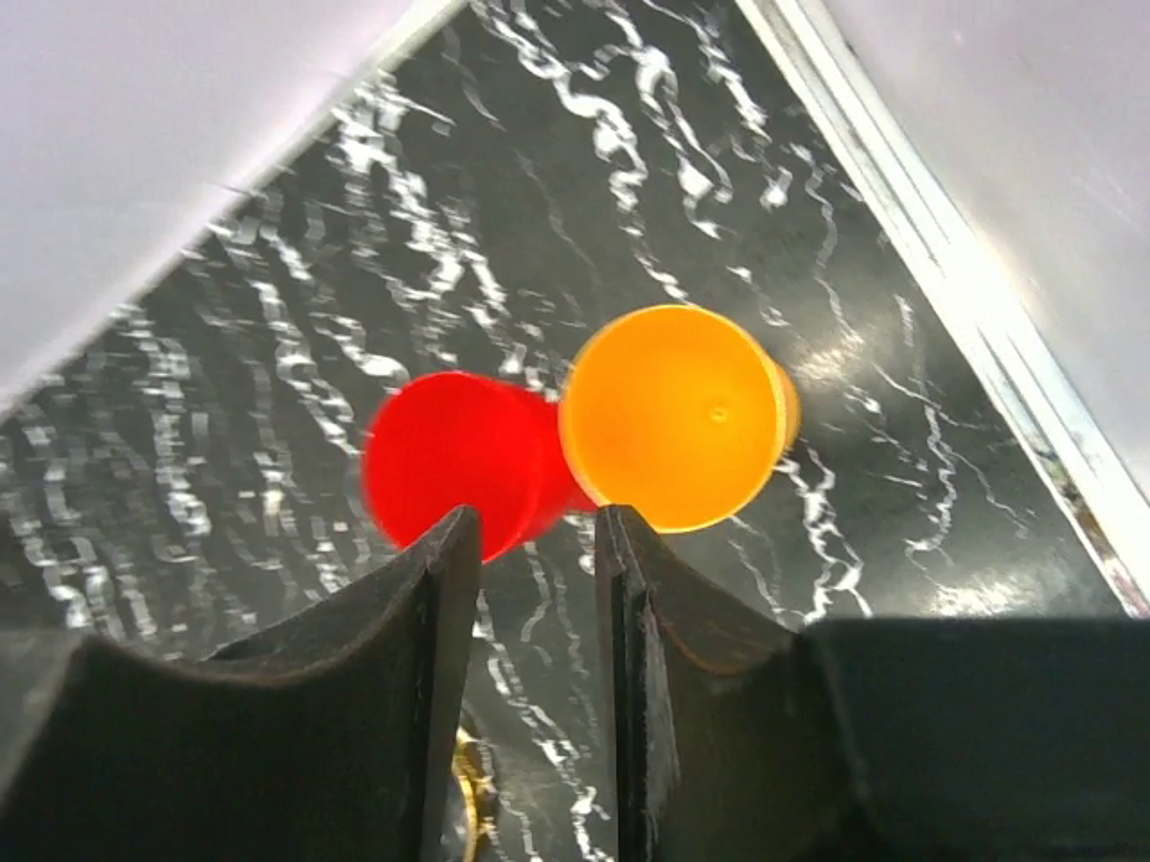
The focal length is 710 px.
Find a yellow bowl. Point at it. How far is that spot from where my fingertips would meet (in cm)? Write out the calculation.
Where the fingertips would meet: at (537, 517), depth ≈ 14.9 cm
Yellow bowl: at (676, 408), depth ≈ 28.9 cm
Ahead = object depth - fingertip depth = 28.9 - 14.9 = 14.0 cm
Right of the fingertips ≈ 4.9 cm
Down from the fingertips ≈ -2.9 cm
Distance = sqrt(ahead^2 + right^2 + down^2) = sqrt(14.0^2 + 4.9^2 + (-2.9)^2) = 15.1 cm
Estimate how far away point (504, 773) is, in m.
0.477
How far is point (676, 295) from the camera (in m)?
0.424
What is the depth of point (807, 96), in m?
0.395
